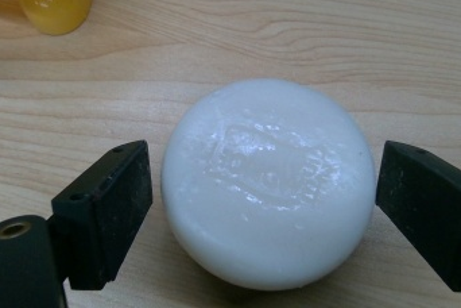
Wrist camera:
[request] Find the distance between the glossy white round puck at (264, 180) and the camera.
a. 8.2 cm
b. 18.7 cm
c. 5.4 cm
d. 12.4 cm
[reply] a. 8.2 cm
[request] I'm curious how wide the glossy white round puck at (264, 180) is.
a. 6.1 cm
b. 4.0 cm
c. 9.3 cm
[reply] a. 6.1 cm
